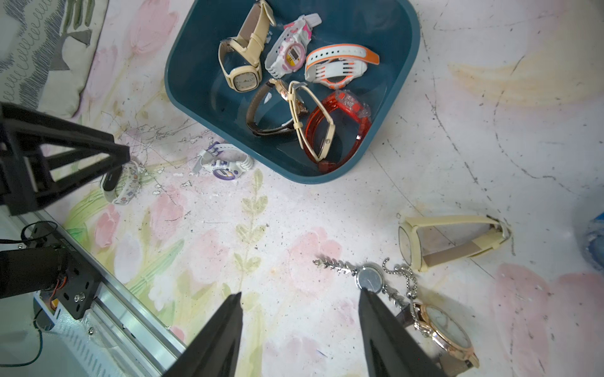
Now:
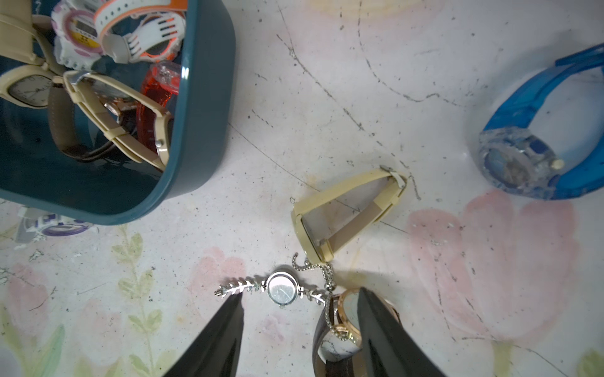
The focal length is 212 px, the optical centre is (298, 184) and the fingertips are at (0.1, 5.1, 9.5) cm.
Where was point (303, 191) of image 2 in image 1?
[410, 212]
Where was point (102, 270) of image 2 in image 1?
[229, 212]
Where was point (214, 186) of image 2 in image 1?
[337, 183]
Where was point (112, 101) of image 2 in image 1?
[296, 103]
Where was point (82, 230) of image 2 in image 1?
[229, 179]
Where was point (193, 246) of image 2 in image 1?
[304, 220]
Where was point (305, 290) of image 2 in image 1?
[387, 290]
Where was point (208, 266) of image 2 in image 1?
[311, 240]
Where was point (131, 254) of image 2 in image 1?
[254, 209]
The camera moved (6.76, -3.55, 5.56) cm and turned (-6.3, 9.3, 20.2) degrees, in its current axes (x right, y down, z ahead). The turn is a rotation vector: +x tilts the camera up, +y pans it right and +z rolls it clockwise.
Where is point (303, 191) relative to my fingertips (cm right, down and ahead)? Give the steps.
Same point in image 1: (410, 212)
Lens distortion: small
With the camera's turn undone = (410, 212) rotated by (6.3, -9.3, -20.2) degrees = (368, 156)
Parallax in x = 368 - 303 = 65 px
Pixels from centre = 368 - 298 = 70 px
Depth = (focal length × move right - pixels from centre × move ahead) / parallax = (212 × 6.76 - 70 × 5.56) / 65 = (1433.12 - 389.2) / 65 = 1043.92 / 65 = 16.1 cm
Right of the camera = (x - centre x) × depth / focal length = (303 - 298) × 16.1 / 212 = 0.4 cm
Down from the camera = (y - centre y) × depth / focal length = (191 - 184) × 16.1 / 212 = 0.5 cm
Offset = (right, down, depth) - fingertips = (0.4, 0.5, 16.1) - (0.1, 5.1, 9.5) = (0.3, -4.6, 6.6) cm
Is that point where the fingertips would close? no
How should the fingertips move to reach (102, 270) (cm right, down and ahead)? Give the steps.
Same point in image 1: (229, 212)
Lens distortion: small
With the camera's turn undone = (229, 212) rotated by (6.3, -9.3, -20.2) degrees = (201, 219)
Parallax in x = 201 - 102 = 99 px
Pixels from centre = 201 - 298 = -97 px
Depth = (focal length × move right - pixels from centre × move ahead) / parallax = (212 × 6.76 - (-97) × 5.56) / 99 = (1433.12 - (-539.32)) / 99 = 1972.44 / 99 = 19.9 cm
Right of the camera ≈ -18.4 cm
Down from the camera ≈ 7.5 cm
Offset = (right, down, depth) - fingertips = (-18.4, 7.5, 19.9) - (0.1, 5.1, 9.5) = (-18.5, 2.4, 10.4) cm
Is that point where the fingertips would close? no
